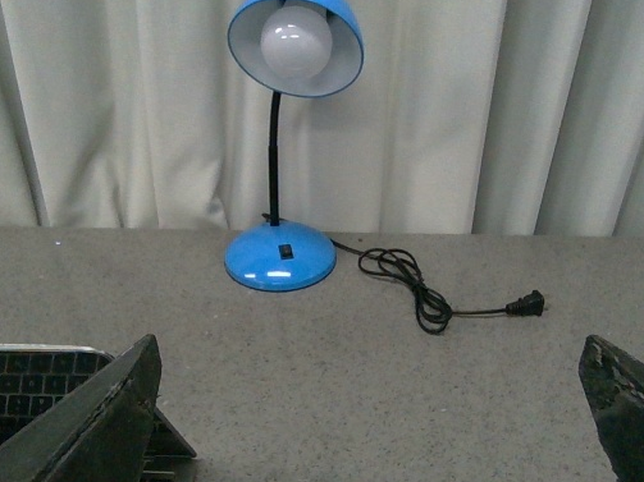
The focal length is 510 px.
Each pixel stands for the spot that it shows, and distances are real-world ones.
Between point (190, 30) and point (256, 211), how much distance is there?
24.5cm

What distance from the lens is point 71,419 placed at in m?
0.07

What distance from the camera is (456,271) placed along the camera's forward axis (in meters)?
0.62

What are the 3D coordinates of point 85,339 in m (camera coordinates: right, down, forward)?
(-0.242, 0.101, 0.517)

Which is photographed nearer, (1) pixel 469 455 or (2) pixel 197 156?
(1) pixel 469 455

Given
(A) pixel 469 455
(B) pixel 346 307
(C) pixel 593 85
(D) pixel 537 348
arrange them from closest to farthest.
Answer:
1. (A) pixel 469 455
2. (D) pixel 537 348
3. (B) pixel 346 307
4. (C) pixel 593 85

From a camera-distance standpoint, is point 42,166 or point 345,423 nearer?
point 345,423

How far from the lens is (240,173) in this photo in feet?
2.20

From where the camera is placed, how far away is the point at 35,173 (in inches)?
27.12

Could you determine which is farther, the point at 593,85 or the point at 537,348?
the point at 593,85

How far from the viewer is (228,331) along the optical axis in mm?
527

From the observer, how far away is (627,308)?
56.2 centimetres

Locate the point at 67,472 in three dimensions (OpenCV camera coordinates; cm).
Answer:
(-3.6, 3.2, 7.1)

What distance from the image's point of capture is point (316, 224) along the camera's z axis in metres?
0.70

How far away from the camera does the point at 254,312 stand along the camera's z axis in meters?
0.55

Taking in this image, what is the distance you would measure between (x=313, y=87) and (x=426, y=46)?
20.3cm

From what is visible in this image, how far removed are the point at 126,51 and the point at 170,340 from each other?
0.35m

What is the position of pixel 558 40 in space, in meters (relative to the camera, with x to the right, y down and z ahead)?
(0.268, -0.227, 0.571)

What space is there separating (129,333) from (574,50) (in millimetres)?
577

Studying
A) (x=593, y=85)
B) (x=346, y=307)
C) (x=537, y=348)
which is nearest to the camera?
(x=537, y=348)

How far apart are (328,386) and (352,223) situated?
288 millimetres

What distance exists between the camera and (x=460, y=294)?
58.3 cm

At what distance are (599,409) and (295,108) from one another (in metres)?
0.56
